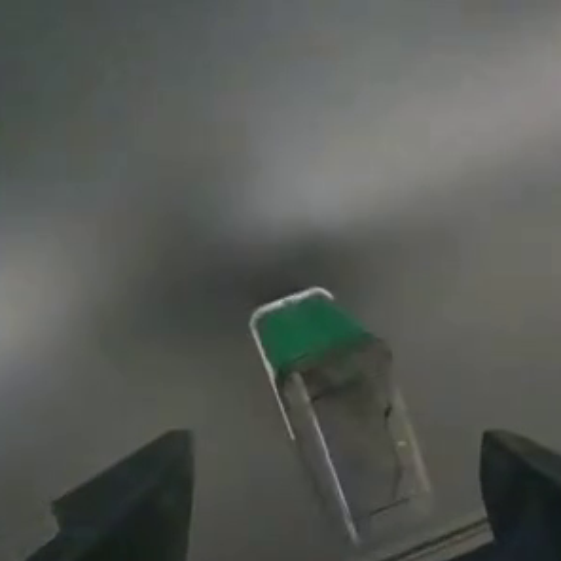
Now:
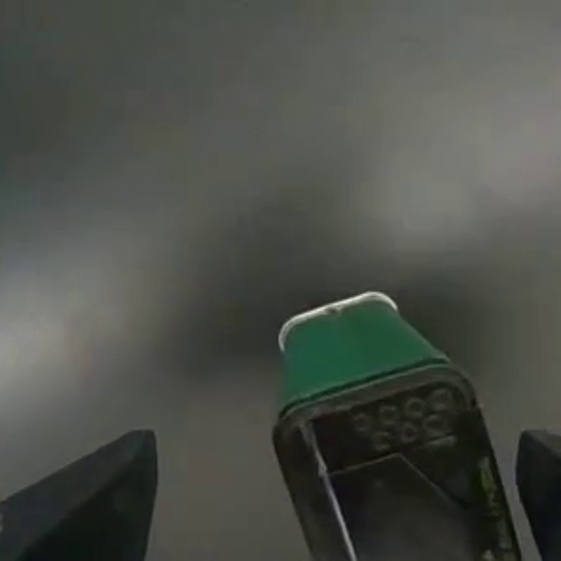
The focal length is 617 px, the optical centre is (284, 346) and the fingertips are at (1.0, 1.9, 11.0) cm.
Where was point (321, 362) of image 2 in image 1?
[293, 338]
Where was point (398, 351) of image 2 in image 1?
[344, 329]
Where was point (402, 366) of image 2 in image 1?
[348, 339]
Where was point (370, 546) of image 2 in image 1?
[336, 442]
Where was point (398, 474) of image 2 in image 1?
[350, 399]
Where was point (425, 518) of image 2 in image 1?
[366, 423]
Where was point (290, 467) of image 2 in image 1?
[289, 400]
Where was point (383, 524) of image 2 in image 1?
[343, 428]
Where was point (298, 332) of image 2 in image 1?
[267, 318]
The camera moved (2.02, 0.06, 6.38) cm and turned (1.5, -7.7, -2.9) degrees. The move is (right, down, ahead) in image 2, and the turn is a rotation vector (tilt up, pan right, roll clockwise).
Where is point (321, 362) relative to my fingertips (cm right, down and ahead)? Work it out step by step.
Match in image 1: (293, 338)
Lens distortion: small
Without the rotation = (293, 338) rotated by (-1.5, 7.7, 2.9) degrees = (377, 357)
Shift in x = 377 - 321 = 56 px
Pixels from centre = 377 - 284 = 93 px
Depth = (focal length * move right - pixels from centre * move ahead) / shift = (617 * 2.02 - 93 * 6.38) / 56 = (1246.34 - 593.34) / 56 = 653 / 56 = 11.7 cm
Right of the camera = (x - centre x) * depth / focal length = (321 - 284) * 11.7 / 617 = 0.7 cm
Down from the camera = (y - centre y) * depth / focal length = (362 - 346) * 11.7 / 617 = 0.3 cm
From the fingertips = (right, down, depth) - fingertips = (0.7, 0.3, 11.7) - (1.0, 1.9, 11.0) = (-0.3, -1.6, 0.7) cm
Is that point where the fingertips would close? maybe
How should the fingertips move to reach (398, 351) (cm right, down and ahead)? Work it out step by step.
Match in image 1: (344, 329)
Lens distortion: small
Without the rotation = (344, 329) rotated by (-1.5, 7.7, 2.9) degrees = (430, 350)
Shift in x = 430 - 398 = 32 px
Pixels from centre = 430 - 284 = 146 px
Depth = (focal length * move right - pixels from centre * move ahead) / shift = (617 * 2.02 - 146 * 6.38) / 32 = (1246.34 - 931.48) / 32 = 314.86 / 32 = 9.8 cm
Right of the camera = (x - centre x) * depth / focal length = (398 - 284) * 9.8 / 617 = 1.8 cm
Down from the camera = (y - centre y) * depth / focal length = (351 - 346) * 9.8 / 617 = 0.1 cm
From the fingertips = (right, down, depth) - fingertips = (1.8, 0.1, 9.8) - (1.0, 1.9, 11.0) = (0.8, -1.8, -1.2) cm
Is that point where the fingertips would close? no
